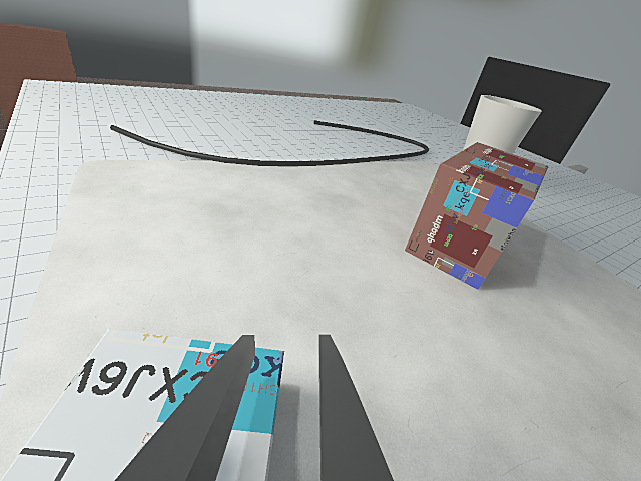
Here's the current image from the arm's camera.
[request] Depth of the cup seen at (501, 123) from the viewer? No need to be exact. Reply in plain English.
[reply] Roughly 0.35 m from the viewpoint.
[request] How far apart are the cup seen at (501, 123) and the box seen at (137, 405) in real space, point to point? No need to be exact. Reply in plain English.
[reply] The distance is about 0.41 m.
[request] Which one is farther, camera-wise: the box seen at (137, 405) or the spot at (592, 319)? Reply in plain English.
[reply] The spot at (592, 319), it's more distant.
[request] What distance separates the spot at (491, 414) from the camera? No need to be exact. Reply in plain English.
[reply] Roughly 0.15 m.
